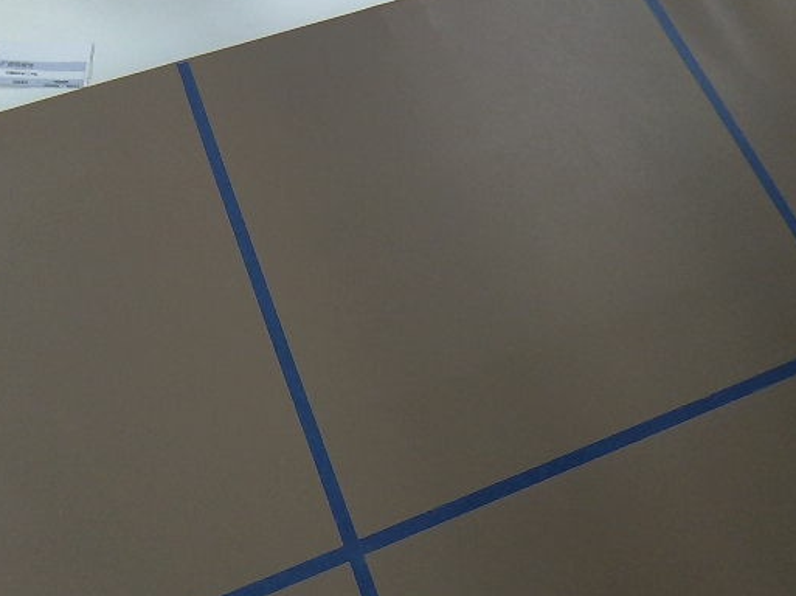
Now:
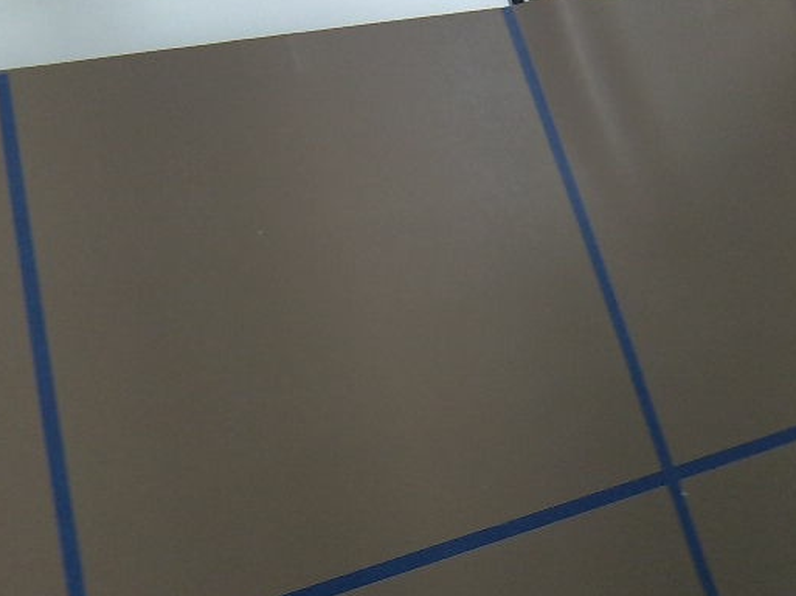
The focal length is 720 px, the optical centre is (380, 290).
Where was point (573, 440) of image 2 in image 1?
[758, 314]
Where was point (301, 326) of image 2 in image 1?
[482, 241]
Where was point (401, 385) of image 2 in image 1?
[584, 283]
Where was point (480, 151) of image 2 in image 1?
[615, 67]
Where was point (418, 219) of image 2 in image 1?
[570, 135]
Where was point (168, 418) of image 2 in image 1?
[379, 334]
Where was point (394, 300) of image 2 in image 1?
[563, 208]
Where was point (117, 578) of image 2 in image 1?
[360, 476]
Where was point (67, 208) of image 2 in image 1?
[259, 166]
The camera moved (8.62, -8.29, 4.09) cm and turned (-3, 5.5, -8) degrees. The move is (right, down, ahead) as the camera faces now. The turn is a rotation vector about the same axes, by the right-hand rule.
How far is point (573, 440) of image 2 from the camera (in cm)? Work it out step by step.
Match in image 1: (758, 314)
Lens distortion: small
With the camera's turn undone = (758, 314) rotated by (3, -5.5, 8) degrees = (669, 321)
Shift in y = 321 - 440 = -119 px
Pixels from centre = 321 - 290 = 31 px
Depth = (focal length * move down - pixels from centre * move ahead) / shift = (720 * (-8.29) - 31 * 4.09) / (-119) = (-5968.8 - 126.79) / (-119) = -6095.59 / (-119) = 51.2 cm
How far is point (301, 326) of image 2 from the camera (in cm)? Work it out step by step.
Match in image 1: (482, 241)
Lens distortion: small
With the camera's turn undone = (482, 241) rotated by (3, -5.5, 8) degrees = (421, 214)
Shift in x = 421 - 301 = 120 px
Pixels from centre = 421 - 380 = 41 px
Depth = (focal length * move right - pixels from centre * move ahead) / shift = (720 * 8.62 - 41 * 4.09) / 120 = (6206.4 - 167.69) / 120 = 6038.71 / 120 = 50.3 cm
